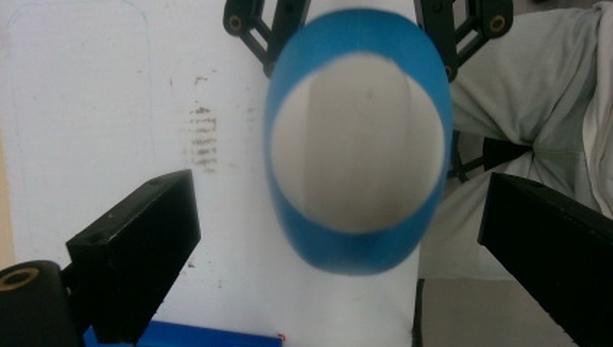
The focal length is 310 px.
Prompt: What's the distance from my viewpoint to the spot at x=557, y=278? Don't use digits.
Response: Eight centimetres.

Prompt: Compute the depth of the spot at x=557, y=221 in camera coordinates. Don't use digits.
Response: Eight centimetres.

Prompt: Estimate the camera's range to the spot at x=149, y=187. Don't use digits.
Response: Ten centimetres.

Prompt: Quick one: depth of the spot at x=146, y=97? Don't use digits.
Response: Thirty-five centimetres.

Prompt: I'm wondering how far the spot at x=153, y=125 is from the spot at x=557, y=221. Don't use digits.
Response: Thirty-seven centimetres.

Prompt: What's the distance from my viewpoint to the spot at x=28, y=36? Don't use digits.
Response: Thirty-six centimetres.

